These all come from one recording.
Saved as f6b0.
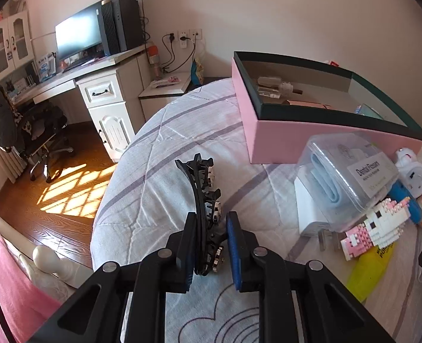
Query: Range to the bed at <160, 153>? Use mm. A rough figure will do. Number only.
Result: 172
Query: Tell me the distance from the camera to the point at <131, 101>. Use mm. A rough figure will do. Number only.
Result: 935
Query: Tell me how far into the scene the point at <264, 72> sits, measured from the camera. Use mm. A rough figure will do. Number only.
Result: 302
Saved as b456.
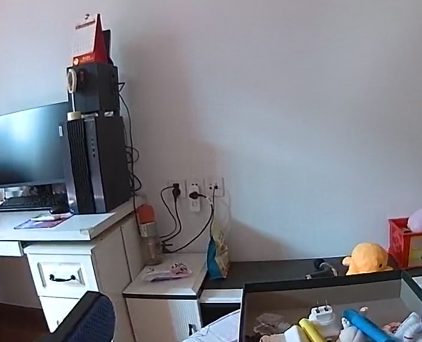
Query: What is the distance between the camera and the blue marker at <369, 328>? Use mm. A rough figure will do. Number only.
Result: 419
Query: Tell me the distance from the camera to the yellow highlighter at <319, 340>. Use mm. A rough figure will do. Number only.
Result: 432
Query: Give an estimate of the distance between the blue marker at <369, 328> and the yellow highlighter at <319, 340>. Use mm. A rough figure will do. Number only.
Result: 67
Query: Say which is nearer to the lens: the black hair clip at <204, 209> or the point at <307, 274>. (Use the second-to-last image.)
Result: point at <307, 274>
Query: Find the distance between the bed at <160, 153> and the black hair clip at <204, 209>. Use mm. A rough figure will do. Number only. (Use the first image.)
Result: 84
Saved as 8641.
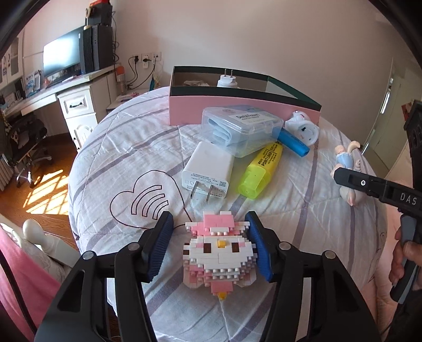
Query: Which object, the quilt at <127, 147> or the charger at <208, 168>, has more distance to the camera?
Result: quilt
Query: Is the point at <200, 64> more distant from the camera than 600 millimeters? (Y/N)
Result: Y
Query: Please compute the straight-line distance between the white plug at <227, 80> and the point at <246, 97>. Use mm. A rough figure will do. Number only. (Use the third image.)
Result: 88
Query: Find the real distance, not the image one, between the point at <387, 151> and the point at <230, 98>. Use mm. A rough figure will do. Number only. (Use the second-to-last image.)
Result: 729
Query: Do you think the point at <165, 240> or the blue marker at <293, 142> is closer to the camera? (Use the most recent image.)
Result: point at <165, 240>
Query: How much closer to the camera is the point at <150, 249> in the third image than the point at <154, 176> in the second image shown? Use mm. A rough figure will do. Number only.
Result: 1613
